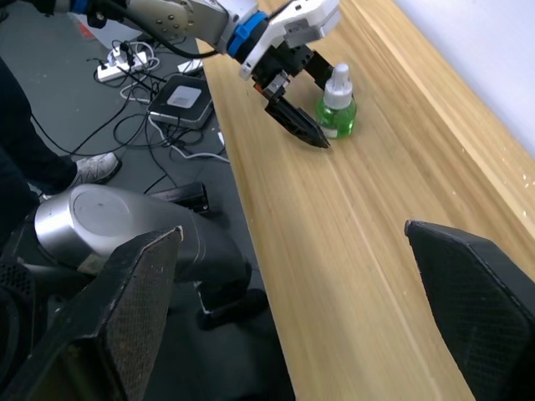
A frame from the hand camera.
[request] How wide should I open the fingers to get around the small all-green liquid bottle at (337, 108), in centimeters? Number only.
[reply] 3.5
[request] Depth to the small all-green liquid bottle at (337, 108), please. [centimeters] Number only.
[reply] 32.8
